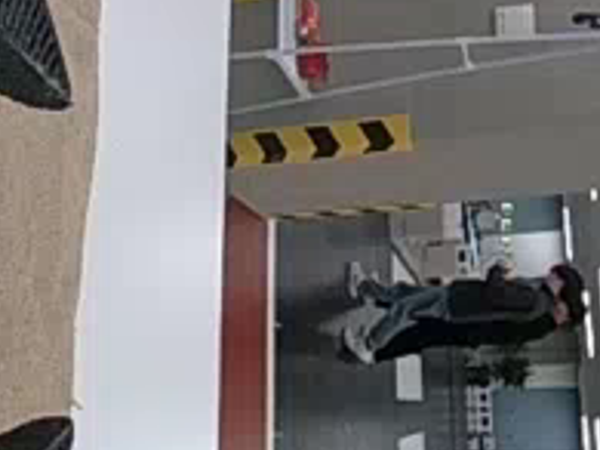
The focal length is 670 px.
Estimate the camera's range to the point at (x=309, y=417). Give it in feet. approx. 12.1ft
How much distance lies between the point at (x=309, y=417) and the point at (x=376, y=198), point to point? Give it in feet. approx. 4.9ft
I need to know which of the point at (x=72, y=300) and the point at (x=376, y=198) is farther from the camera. the point at (x=376, y=198)
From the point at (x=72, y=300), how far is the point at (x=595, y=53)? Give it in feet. approx. 6.9ft
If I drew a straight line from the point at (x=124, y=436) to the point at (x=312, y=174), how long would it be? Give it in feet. approx. 7.0ft
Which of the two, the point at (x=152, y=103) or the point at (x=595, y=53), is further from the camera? the point at (x=595, y=53)
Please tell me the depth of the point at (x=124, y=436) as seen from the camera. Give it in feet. approx. 1.5ft
